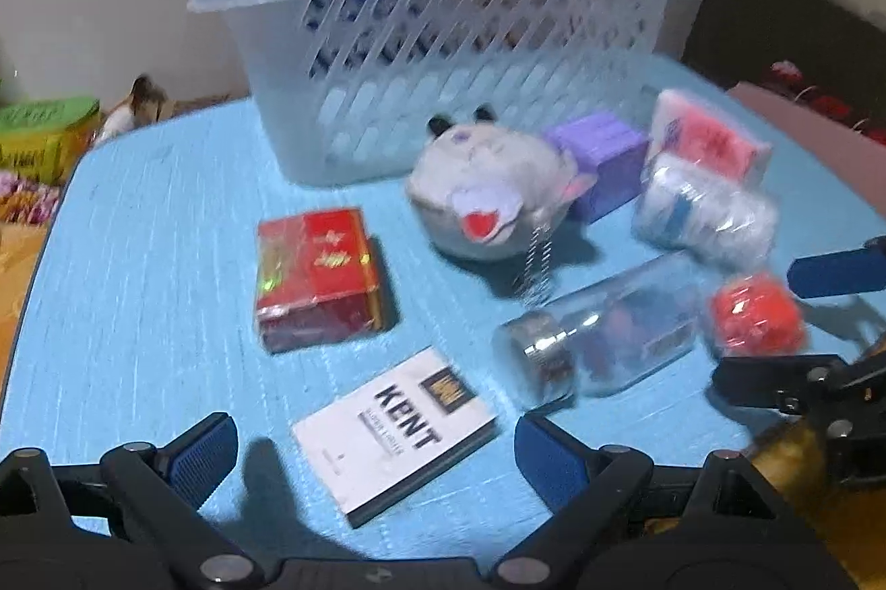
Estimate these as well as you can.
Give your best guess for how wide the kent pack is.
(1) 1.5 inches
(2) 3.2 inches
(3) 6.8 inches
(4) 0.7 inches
1
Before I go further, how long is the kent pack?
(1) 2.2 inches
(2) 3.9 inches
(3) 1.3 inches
1
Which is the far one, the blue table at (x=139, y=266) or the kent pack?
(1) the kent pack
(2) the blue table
2
